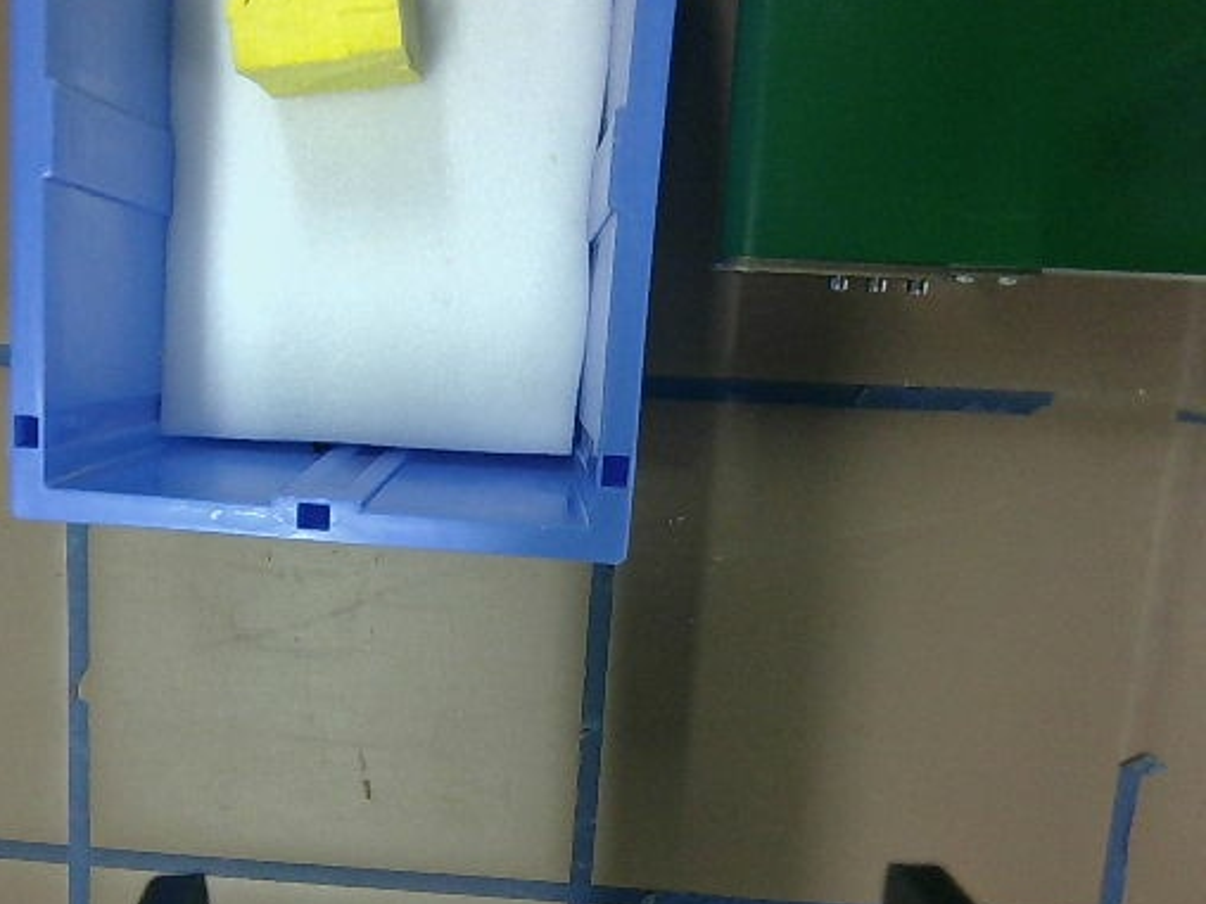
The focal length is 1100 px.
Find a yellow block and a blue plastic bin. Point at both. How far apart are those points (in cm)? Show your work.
Yellow block: at (316, 8), depth: about 37.5 cm
Blue plastic bin: at (96, 463), depth: about 39.2 cm
Gap in the image plane: about 17.5 cm
Depth gap = 39.2 - 37.5 = 1.7 cm
Distance = sqrt(gap in the image plane^2 + depth gap^2) = sqrt(17.5^2 + 1.7^2) = 17.6 cm
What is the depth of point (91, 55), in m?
0.369
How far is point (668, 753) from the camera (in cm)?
49.8
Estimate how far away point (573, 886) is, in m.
0.513
